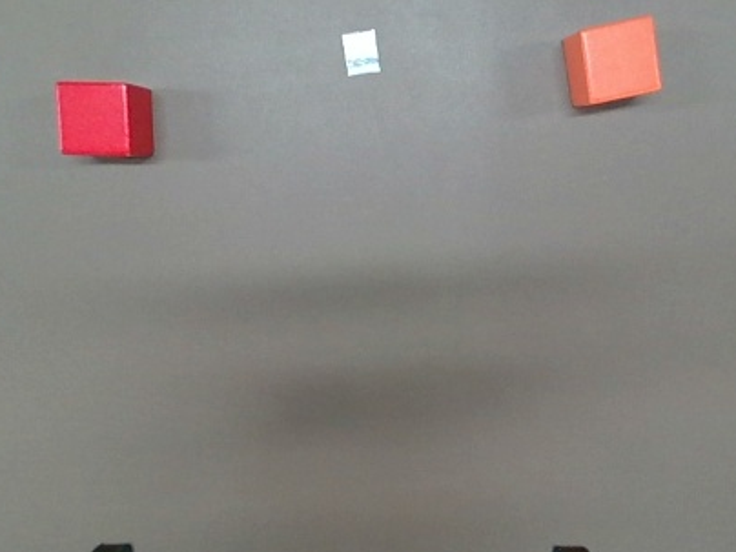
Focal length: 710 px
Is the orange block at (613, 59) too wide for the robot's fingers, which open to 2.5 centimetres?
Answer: Yes
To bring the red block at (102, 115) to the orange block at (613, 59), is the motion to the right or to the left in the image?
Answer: Right
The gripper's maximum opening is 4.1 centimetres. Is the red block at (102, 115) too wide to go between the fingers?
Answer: Yes
